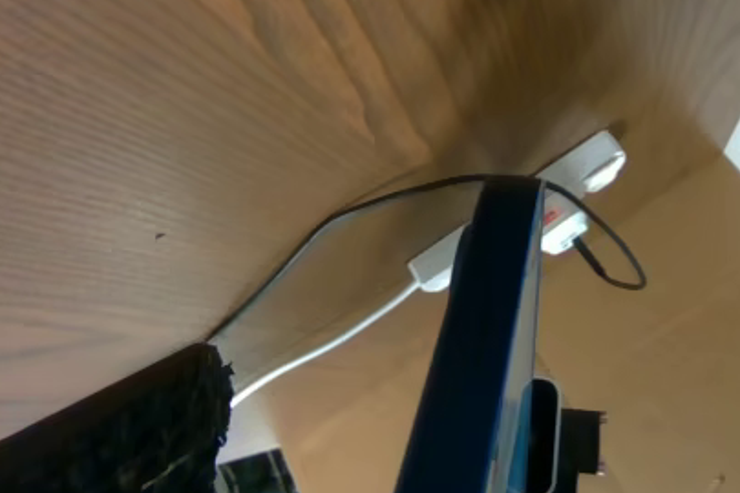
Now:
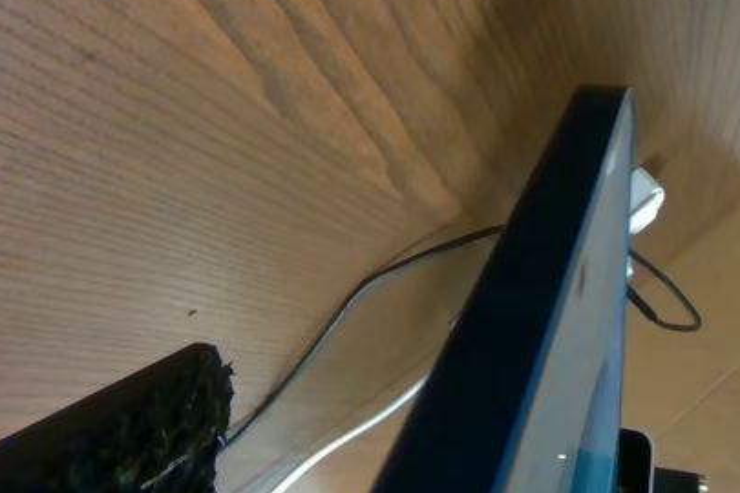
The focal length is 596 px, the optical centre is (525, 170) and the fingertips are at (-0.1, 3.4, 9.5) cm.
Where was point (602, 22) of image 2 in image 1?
out of view
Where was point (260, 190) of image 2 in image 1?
[238, 124]
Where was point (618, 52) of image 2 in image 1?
[599, 17]
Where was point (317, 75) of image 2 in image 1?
[306, 18]
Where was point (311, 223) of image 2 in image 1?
[284, 159]
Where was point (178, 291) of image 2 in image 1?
[147, 214]
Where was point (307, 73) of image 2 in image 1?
[297, 16]
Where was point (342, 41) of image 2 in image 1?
out of view
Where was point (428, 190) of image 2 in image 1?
[401, 136]
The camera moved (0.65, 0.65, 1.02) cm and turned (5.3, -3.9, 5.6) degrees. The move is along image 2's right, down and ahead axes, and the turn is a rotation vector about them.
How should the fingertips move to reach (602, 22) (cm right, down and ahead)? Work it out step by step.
Same point in image 1: out of view, so can't triangulate
Depth ≈ 30.2 cm
Right of the camera = (x − centre x) × depth / focal length = (602 − 525) × 30.2 / 596 = 3.9 cm
Down from the camera = (y − centre y) × depth / focal length = (22 − 170) × 30.2 / 596 = -7.5 cm
From the fingertips = (right, down, depth) − fingertips = (3.9, -7.5, 30.2) − (-0.1, 3.4, 9.5) = (4.0, -10.9, 20.7) cm
Is that point where the fingertips would close? no
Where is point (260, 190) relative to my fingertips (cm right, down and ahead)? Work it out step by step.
Same point in image 1: (238, 124)
Lens distortion: small
Corrected for the turn = (238, 124) rotated by (-5.3, 3.9, -5.6) degrees = (286, 205)
Disparity in x = 286 − 260 = 26 px
Pixels from centre = 286 − 525 = -239 px
Depth = (focal length × move right − pixels from centre × move ahead) / disparity = (596 × 0.65 − (-239) × 1.02) / 26 = (387.4 − (-243.78)) / 26 = 631.18 / 26 = 24.3 cm
Right of the camera = (x − centre x) × depth / focal length = (260 − 525) × 24.3 / 596 = -10.8 cm
Down from the camera = (y − centre y) × depth / focal length = (190 − 170) × 24.3 / 596 = 0.8 cm
From the fingertips = (right, down, depth) − fingertips = (-10.8, 0.8, 24.3) − (-0.1, 3.4, 9.5) = (-10.7, -2.6, 14.8) cm
Is that point where the fingertips would close? no
